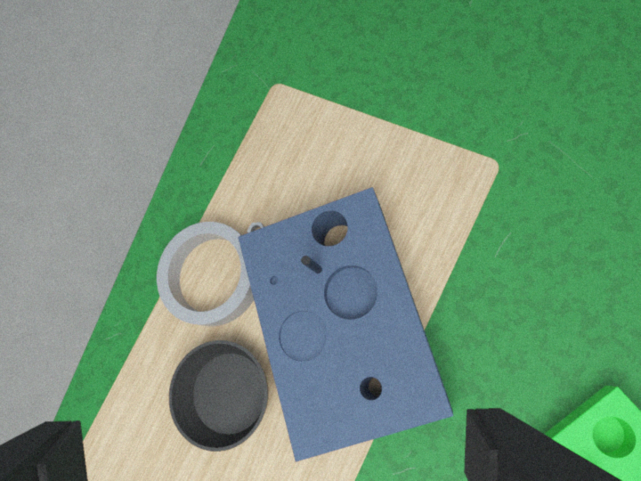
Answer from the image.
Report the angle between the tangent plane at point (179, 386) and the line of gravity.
17°
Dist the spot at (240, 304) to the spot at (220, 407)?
9.8 cm
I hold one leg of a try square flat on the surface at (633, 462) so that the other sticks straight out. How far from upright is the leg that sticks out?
0°
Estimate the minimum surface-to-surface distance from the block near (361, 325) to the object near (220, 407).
1.4 cm
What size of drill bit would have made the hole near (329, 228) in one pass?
3.2 cm
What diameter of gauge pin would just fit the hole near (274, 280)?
0.8 cm
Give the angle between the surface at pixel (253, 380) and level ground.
0°
